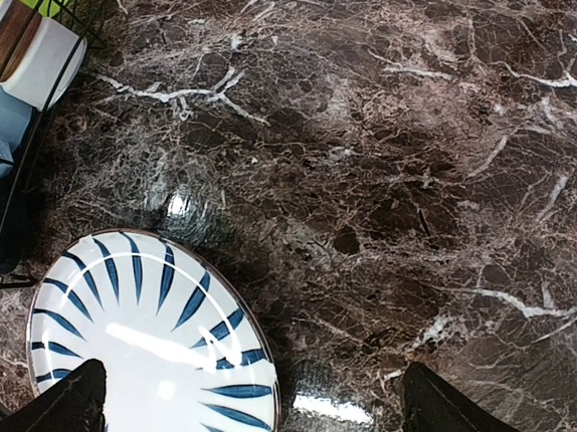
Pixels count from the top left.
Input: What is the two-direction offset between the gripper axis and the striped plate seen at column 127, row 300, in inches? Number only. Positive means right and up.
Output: [-3.3, -2.2]
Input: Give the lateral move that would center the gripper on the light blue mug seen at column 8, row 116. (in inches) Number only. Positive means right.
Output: -8.5
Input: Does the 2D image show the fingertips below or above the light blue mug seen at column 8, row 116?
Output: below
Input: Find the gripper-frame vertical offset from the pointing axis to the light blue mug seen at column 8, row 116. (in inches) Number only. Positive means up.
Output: 2.3
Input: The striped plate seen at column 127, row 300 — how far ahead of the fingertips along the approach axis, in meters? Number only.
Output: 0.102
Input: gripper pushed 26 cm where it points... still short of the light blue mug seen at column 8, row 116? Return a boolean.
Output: false
